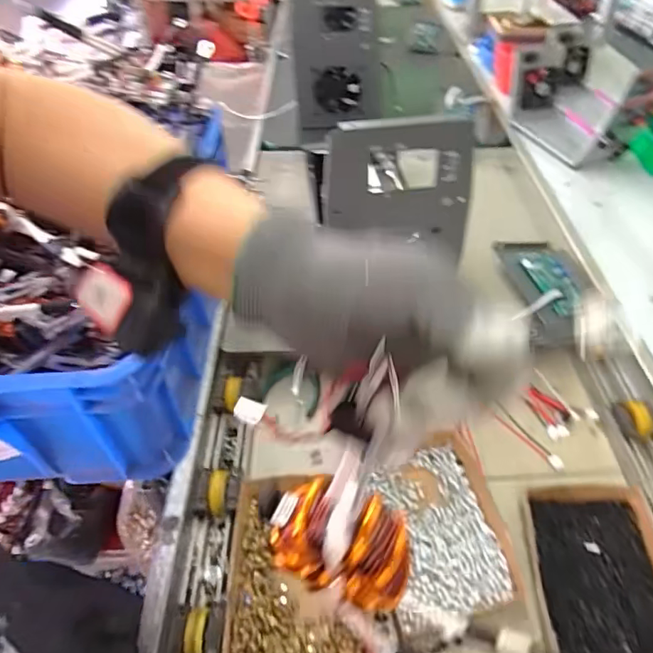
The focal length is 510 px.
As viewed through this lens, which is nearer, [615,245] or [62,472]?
[62,472]

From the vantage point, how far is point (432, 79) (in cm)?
148.1

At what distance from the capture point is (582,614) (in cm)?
55.8

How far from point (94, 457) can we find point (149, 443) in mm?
66

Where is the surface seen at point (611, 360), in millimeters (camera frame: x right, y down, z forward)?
(437, 50, 750)

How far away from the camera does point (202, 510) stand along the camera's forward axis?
64.0cm

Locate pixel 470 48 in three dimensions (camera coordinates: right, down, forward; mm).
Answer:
(470, -906, 1542)

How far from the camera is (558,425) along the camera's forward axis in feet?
2.382

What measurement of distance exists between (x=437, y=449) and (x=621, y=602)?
0.850 feet

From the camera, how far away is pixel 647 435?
0.673m

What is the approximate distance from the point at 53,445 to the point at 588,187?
1044 millimetres

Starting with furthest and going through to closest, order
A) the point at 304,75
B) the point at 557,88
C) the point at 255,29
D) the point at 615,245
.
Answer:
1. the point at 255,29
2. the point at 557,88
3. the point at 304,75
4. the point at 615,245

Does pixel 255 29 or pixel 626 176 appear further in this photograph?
pixel 255 29

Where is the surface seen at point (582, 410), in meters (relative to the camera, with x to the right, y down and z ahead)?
(0.384, 0.123, 0.742)

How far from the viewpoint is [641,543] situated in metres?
0.598

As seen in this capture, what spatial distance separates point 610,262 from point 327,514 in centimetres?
86.0

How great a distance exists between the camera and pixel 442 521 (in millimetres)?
641

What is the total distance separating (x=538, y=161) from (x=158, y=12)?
1949 mm

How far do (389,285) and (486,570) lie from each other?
0.498m

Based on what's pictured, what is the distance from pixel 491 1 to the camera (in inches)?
78.81

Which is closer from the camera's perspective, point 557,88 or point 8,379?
point 8,379

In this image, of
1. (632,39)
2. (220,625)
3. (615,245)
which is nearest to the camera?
(220,625)

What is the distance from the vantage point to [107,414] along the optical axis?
0.530 m
